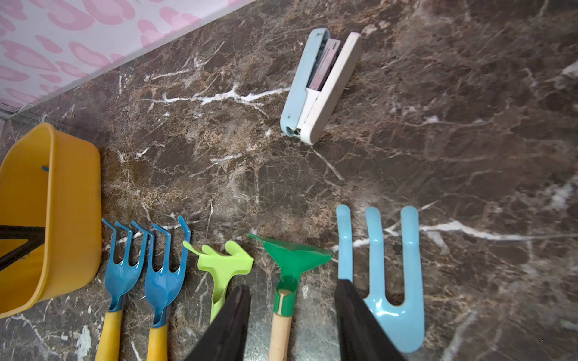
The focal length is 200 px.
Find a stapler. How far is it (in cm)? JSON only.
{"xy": [326, 66], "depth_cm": 19.8}
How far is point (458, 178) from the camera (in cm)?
16.6
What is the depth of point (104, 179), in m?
0.341
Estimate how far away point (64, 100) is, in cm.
43.8
